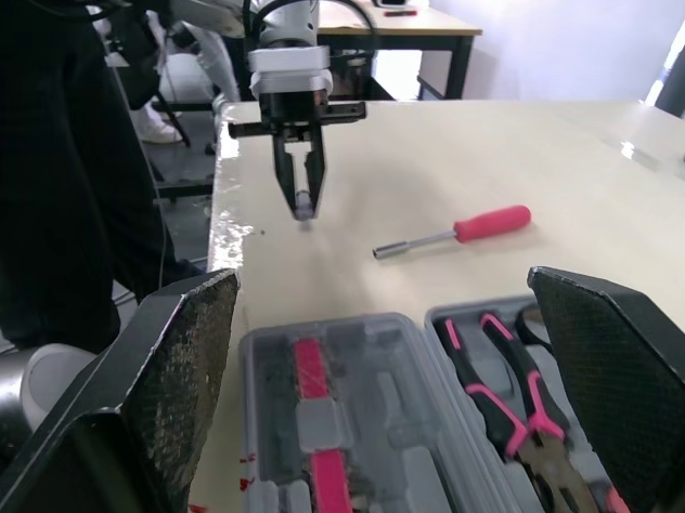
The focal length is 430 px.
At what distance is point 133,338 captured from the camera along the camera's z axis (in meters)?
0.064

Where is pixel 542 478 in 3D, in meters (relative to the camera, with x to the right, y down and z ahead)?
(0.100, 0.112, 0.210)

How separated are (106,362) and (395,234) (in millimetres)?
362

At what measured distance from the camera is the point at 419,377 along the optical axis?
0.262 m

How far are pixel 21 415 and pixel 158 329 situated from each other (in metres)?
0.338

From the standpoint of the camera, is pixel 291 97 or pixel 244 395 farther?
pixel 291 97

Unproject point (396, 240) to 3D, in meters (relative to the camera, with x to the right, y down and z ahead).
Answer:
(0.050, -0.015, 0.401)

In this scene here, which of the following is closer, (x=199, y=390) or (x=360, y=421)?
(x=199, y=390)

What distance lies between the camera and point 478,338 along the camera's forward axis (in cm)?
28.8

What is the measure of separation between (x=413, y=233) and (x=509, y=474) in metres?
0.239

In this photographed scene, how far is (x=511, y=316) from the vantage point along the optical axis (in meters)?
0.291

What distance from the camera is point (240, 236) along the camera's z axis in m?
0.404

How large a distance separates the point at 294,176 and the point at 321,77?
0.277 feet

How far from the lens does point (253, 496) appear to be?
204mm

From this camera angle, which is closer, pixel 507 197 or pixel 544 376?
pixel 544 376

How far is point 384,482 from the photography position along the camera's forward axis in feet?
0.708

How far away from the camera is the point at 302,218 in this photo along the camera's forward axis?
0.349 metres

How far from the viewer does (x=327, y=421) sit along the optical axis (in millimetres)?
235

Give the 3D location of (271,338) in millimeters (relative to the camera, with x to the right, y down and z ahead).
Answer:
(-48, 55, 283)

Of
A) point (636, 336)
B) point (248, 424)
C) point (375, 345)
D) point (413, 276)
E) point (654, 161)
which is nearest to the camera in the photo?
point (636, 336)

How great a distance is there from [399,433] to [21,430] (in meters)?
0.276

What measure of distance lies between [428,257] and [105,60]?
71.5cm

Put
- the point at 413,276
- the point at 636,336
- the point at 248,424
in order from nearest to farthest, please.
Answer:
the point at 636,336, the point at 248,424, the point at 413,276
